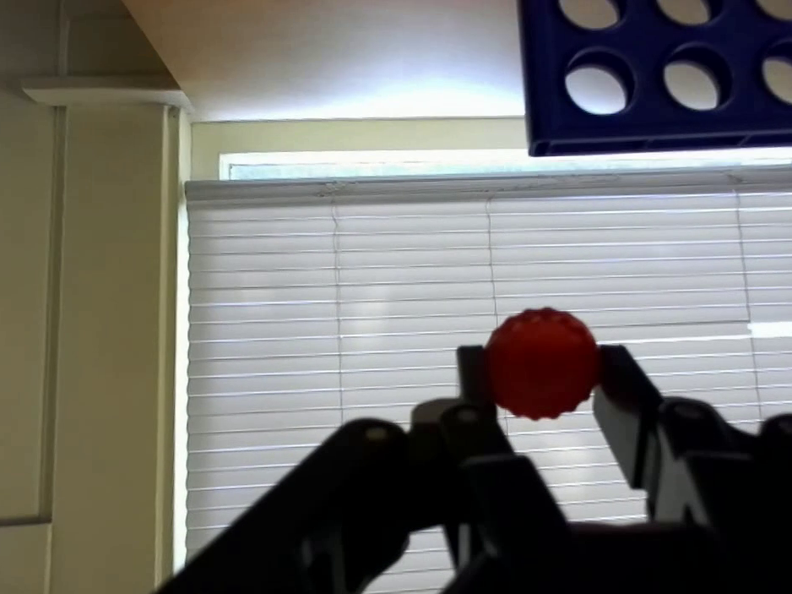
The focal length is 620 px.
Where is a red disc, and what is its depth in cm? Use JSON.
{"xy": [540, 347], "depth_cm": 16.0}
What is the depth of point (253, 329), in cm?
73.9
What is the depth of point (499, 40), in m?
0.601
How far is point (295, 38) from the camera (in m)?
0.578
